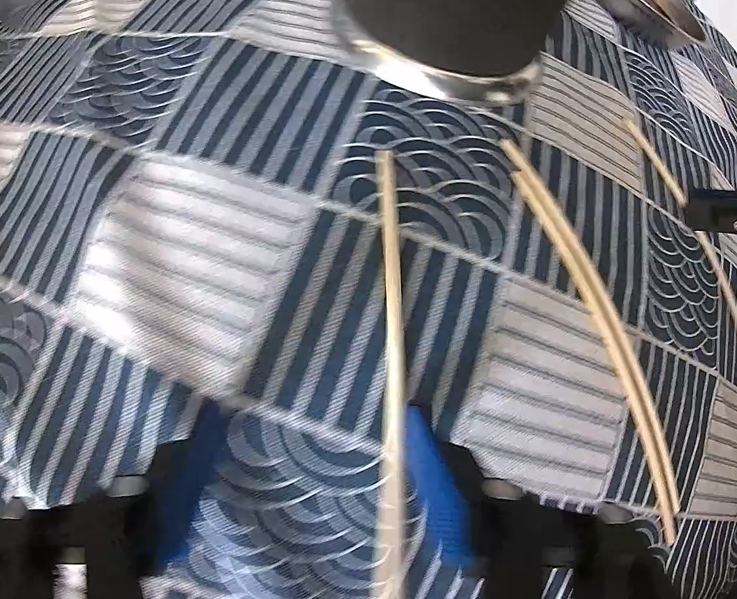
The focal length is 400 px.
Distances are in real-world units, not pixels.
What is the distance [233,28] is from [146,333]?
161mm

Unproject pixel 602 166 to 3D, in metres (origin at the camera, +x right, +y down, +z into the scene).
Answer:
(0.123, -0.068, 0.174)

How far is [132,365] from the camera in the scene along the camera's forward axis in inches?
4.81

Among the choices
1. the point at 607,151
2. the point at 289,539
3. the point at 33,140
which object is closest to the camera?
the point at 289,539

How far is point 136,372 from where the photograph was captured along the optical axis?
12.2 cm

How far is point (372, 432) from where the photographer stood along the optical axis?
0.13m

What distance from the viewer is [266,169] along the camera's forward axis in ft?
0.48

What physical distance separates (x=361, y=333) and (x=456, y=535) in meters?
0.08

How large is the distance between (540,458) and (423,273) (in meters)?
0.08

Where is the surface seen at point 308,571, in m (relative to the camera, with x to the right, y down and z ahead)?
(-0.017, 0.093, 0.114)

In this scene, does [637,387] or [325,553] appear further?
[637,387]

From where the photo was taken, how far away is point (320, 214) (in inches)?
5.73

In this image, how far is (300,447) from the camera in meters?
0.12

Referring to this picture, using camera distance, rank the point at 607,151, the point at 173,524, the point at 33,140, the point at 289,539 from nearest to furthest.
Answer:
the point at 173,524 < the point at 289,539 < the point at 33,140 < the point at 607,151

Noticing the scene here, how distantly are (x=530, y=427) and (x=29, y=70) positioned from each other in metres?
0.33

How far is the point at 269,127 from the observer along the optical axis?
0.15 meters

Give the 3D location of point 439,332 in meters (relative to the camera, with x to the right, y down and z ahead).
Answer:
(0.025, 0.011, 0.141)

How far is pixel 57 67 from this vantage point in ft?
0.49

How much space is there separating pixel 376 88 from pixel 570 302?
0.12 metres

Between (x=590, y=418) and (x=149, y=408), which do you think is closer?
(x=149, y=408)

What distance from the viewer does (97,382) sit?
0.388 feet

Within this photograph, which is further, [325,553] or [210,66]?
[210,66]

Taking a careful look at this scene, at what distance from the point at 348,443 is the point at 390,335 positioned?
0.04 metres
